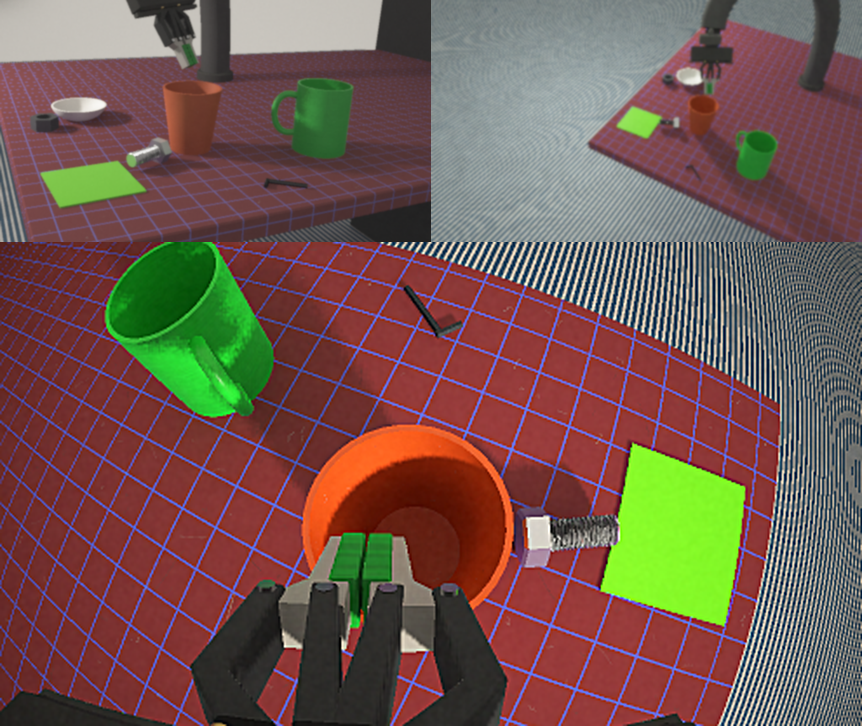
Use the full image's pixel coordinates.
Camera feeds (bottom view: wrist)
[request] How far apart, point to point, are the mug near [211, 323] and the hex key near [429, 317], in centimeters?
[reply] The distance from the mug near [211, 323] to the hex key near [429, 317] is 15.9 centimeters.
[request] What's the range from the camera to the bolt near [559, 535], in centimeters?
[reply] From the viewpoint of this photo, the bolt near [559, 535] is 24.9 centimeters away.
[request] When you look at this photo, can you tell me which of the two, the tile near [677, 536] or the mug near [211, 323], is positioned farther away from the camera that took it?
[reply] Between the tile near [677, 536] and the mug near [211, 323], the object deeper in the scene is the tile.
